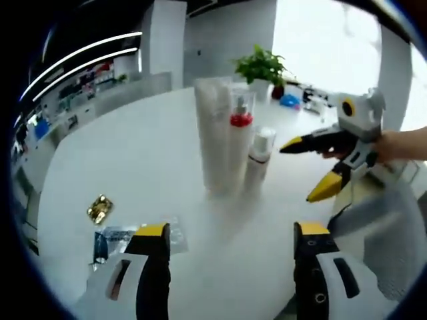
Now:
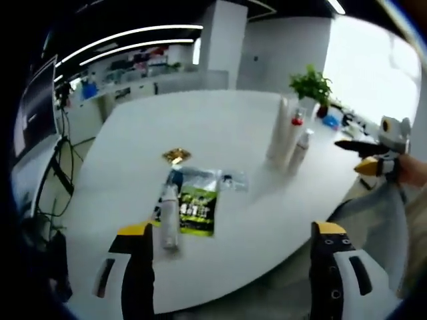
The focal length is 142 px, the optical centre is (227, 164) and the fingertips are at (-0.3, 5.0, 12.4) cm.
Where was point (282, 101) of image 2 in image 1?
[201, 94]
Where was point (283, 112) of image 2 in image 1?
[208, 109]
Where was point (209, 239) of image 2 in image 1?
out of view
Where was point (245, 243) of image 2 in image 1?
out of view
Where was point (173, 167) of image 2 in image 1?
[96, 229]
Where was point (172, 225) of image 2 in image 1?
out of view
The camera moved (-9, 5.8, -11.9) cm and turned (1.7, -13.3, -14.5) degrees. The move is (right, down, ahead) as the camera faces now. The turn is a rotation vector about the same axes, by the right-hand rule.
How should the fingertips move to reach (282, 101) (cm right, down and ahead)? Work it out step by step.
In image 1: (201, 94)
Lens distortion: too large to triangulate
Depth ~ 24.9 cm
Right of the camera ~ 11.0 cm
Down from the camera ~ -12.5 cm
Offset = (right, down, depth) - fingertips = (11.0, -12.5, 24.9) - (-0.3, 5.0, 12.4) = (11.3, -17.5, 12.5) cm
Would closing now pinch that exact spot? no
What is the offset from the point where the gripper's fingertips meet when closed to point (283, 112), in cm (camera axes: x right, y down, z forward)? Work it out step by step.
In image 1: (208, 109)
Lens distortion: too large to triangulate
Depth ~ 26.3 cm
Right of the camera ~ 11.6 cm
Down from the camera ~ -10.7 cm
Offset = (right, down, depth) - fingertips = (11.6, -10.7, 26.3) - (-0.3, 5.0, 12.4) = (11.9, -15.7, 13.9) cm
Would closing now pinch that exact spot? no
